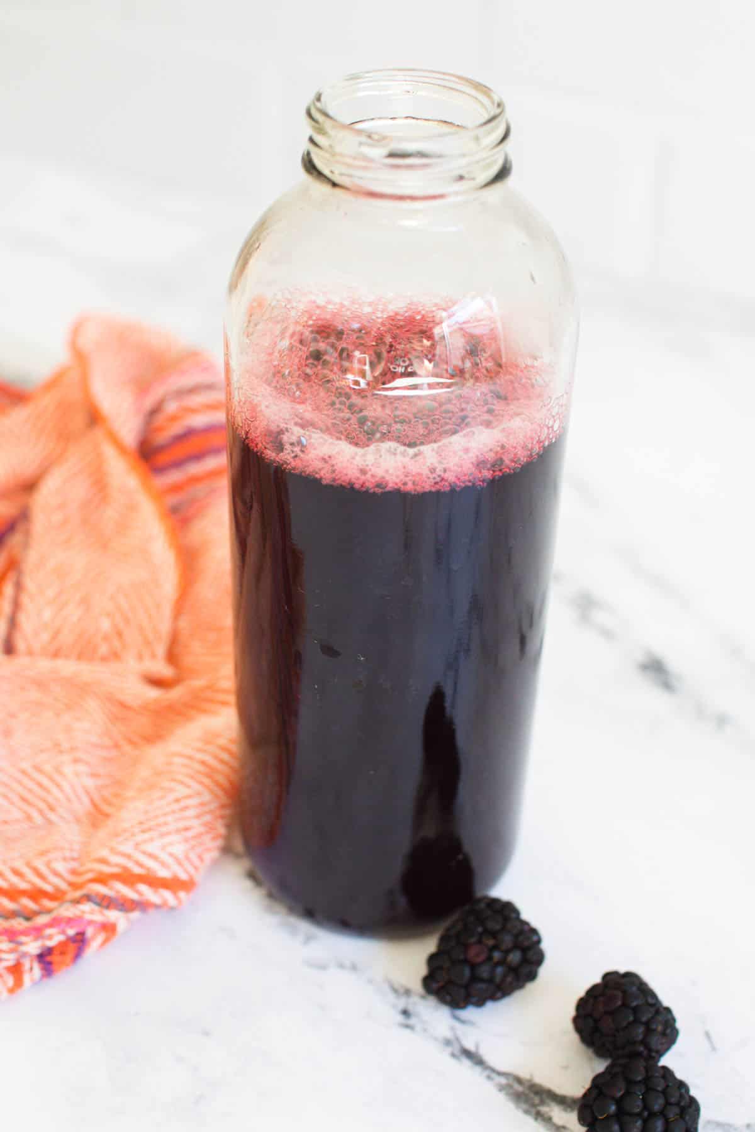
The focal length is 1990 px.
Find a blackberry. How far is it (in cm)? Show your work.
Location: (484, 954)
Endpoints: (433, 994), (526, 922)
Apparent size = √((526 - 433)² + (994 - 922)²) = 118 px
Physical size ≈ 2.6 cm
Depth = focal length · physical size / apparent size = 1990 · 2.6 / 118 = 43.8 cm
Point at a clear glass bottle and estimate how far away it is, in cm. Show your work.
Location: (396, 498)
Endpoints: (376, 926), (410, 77)
Apparent size = √((410 - 376)² + (926 - 77)²) = 850 px
Physical size ≈ 16.8 cm
Depth = focal length · physical size / apparent size = 1990 · 16.8 / 850 = 39.3 cm
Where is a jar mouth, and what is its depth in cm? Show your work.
Location: (408, 133)
Endpoints: (310, 130), (507, 135)
Apparent size = √((507 - 310)² + (135 - 130)²) = 197 px
Physical size ≈ 3.7 cm
Depth = focal length · physical size / apparent size = 1990 · 3.7 / 197 = 37.4 cm
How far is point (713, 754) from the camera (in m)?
0.499
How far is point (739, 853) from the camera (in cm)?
47.0
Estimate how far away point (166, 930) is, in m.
0.451
